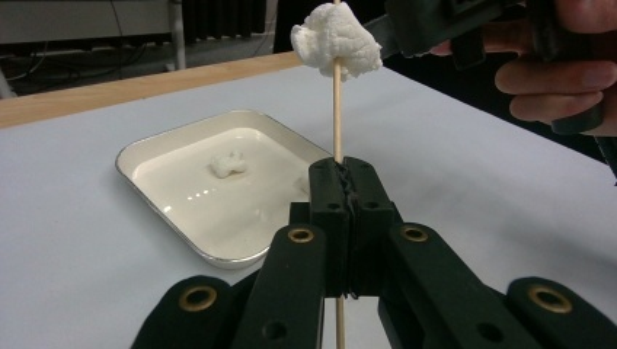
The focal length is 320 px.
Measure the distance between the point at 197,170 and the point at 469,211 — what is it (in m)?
0.25

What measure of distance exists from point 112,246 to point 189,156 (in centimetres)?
10.4

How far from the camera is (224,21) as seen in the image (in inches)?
83.37

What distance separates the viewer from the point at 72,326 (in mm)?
164

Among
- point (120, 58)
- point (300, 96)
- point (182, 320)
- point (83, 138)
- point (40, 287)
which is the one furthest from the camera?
point (120, 58)

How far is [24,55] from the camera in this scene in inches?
60.48

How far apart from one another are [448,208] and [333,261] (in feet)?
0.80

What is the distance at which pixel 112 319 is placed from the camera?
0.558 ft

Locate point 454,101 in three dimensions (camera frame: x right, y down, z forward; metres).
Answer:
(0.233, -0.118, 0.502)

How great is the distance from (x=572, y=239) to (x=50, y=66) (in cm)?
211.8

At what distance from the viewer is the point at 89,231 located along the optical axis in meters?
0.21

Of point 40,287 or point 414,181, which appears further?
point 414,181

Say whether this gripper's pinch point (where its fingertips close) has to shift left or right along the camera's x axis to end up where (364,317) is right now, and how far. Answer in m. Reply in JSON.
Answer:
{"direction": "right", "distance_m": 0.025}

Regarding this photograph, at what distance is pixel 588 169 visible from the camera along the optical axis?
0.40 m

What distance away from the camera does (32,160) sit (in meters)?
0.25

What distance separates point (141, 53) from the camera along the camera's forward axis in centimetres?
189.4

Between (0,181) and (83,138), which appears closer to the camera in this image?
(0,181)

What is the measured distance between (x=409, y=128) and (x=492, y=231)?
6.61 inches

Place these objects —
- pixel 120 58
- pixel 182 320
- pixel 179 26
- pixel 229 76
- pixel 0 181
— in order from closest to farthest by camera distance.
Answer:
pixel 182 320, pixel 0 181, pixel 229 76, pixel 179 26, pixel 120 58

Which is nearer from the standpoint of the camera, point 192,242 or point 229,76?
point 192,242

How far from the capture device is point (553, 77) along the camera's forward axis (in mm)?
171

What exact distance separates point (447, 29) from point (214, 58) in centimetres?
207.5

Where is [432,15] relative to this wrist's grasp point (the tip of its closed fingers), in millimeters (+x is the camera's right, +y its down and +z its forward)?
(40, -71, 11)

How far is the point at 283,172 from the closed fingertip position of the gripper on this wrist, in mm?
179

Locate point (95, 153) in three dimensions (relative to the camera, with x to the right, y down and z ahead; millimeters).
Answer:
(-183, -19, 269)

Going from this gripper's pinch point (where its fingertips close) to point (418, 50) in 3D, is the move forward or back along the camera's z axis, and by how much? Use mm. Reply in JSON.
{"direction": "forward", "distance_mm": 18}

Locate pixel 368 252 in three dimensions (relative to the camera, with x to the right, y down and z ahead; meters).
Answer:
(0.015, 0.020, 0.081)
